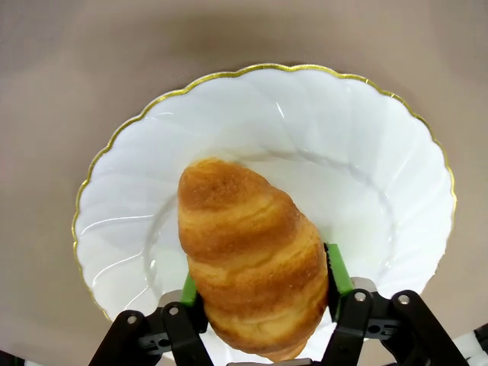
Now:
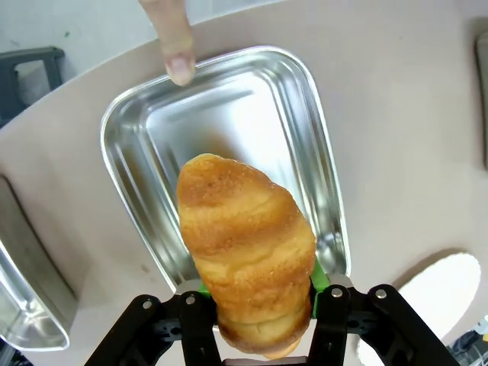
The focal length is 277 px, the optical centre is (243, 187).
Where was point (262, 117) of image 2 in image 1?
out of view
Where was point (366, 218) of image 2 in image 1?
out of view
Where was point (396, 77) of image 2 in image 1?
out of view
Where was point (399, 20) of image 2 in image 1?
out of view
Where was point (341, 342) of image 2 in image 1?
on the gripper
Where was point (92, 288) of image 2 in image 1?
out of view
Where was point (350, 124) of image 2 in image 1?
out of view
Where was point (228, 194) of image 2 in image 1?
moved
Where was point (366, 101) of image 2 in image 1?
out of view
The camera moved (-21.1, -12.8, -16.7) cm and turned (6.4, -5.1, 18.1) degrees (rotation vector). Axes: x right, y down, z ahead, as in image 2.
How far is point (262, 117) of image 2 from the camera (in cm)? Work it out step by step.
Same point in image 1: out of view, so can't triangulate
Depth by eye ≈ 19.9 cm
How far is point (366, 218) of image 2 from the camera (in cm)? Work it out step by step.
Same point in image 1: out of view, so can't triangulate
Depth by eye ≈ 24.3 cm
